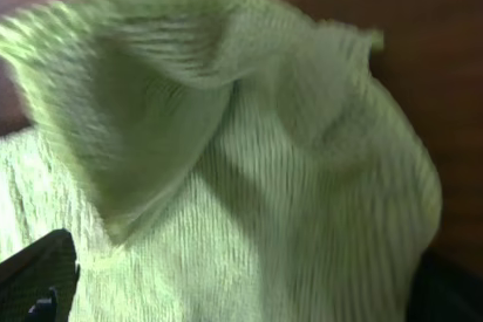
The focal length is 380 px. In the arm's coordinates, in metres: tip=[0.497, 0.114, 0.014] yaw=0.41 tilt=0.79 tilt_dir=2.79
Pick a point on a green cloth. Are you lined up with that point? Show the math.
Green cloth: pixel (219, 155)
Going straight down, the gripper lands at: (252, 245)
Gap right in the image ≈ -0.011 m
Gap up in the image ≈ 0.025 m
Image right, in the arm's axes = (cos(yaw), sin(yaw)) = (cos(0.41), sin(0.41)) = (0.917, 0.399)
Image up, in the arm's axes = (-sin(yaw), cos(yaw)) = (-0.399, 0.917)
Move = gap right * image right + gap up * image up = -0.011 * (0.917, 0.399) + 0.025 * (-0.399, 0.917) = (-0.020, 0.019) m
Goal = tip + move = (0.497, 0.114) + (-0.020, 0.019) = (0.477, 0.133) m
Length of the move = sqrt((-0.020)^2 + 0.019^2) = 0.028 m
Lined up (within 0.02 m)? 0.028 >= 0.02, so no
